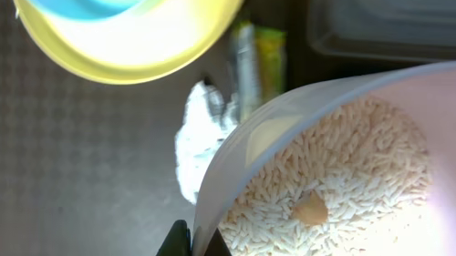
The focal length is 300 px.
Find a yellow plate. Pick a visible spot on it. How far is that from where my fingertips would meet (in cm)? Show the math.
Where the fingertips would meet: at (190, 245), depth ≈ 9.5 cm
Yellow plate: at (129, 49), depth ≈ 23.5 cm
Forward = object depth - fingertip depth = 23.5 - 9.5 = 14.0 cm
Right of the fingertips ≈ -4.8 cm
Down from the fingertips ≈ -10.4 cm
Total distance = √(forward² + right² + down²) = √(14.0² + (-4.8)² + (-10.4)²) = 18.1 cm
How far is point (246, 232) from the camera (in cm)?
12.9
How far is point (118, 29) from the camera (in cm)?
23.6
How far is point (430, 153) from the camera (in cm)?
12.6
